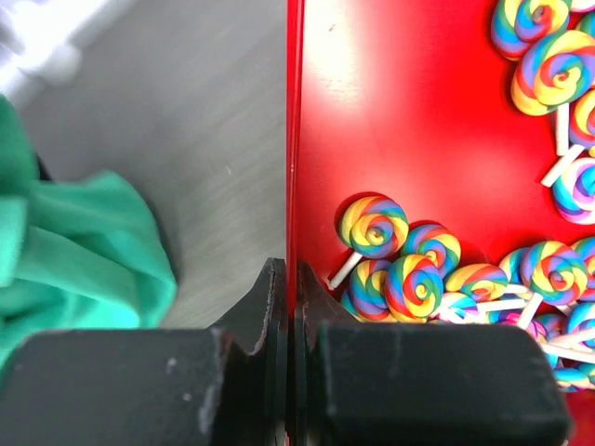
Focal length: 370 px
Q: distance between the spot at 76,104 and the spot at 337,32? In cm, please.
29.0 centimeters
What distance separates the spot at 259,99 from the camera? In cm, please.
26.0 centimeters
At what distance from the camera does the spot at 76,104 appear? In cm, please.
33.2 centimeters
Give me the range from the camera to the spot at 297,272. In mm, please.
125 millimeters
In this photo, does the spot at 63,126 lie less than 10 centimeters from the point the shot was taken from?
nope
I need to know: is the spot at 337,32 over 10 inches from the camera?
nope
